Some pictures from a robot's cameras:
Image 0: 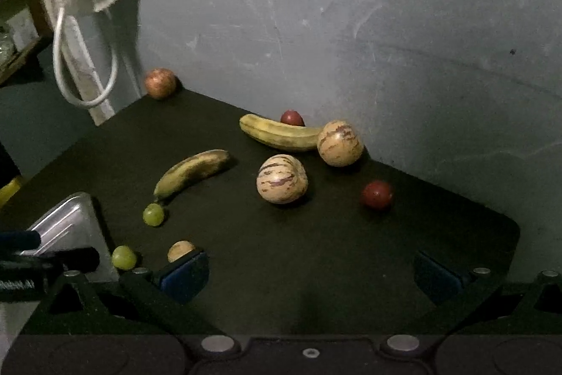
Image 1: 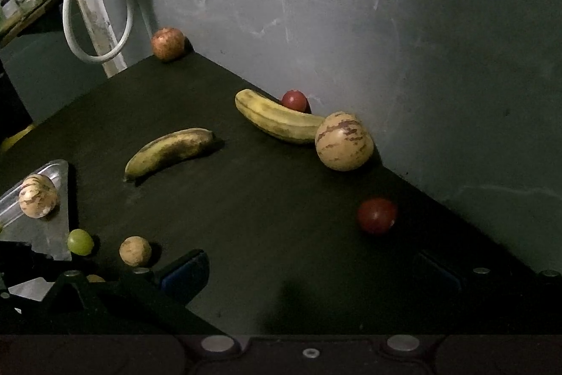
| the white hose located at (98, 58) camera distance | 0.58 m |
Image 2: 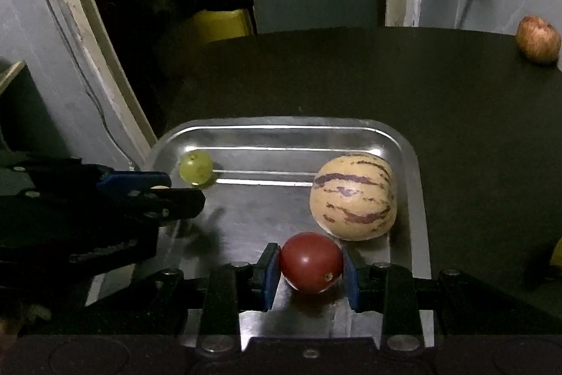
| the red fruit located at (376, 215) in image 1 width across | 0.03 m |
